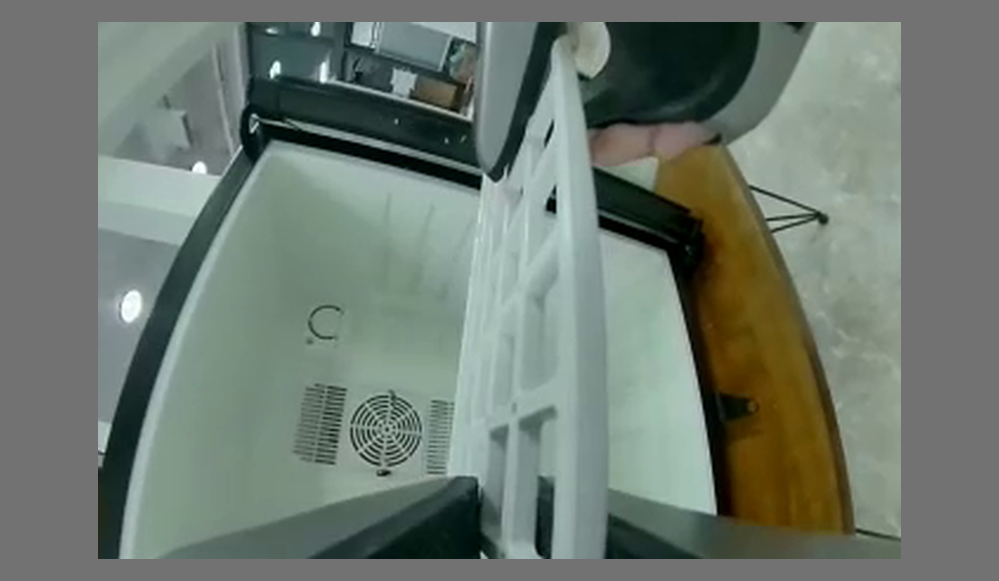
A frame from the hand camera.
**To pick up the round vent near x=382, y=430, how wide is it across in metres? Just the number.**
0.084

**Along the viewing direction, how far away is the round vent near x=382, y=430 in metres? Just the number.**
0.399

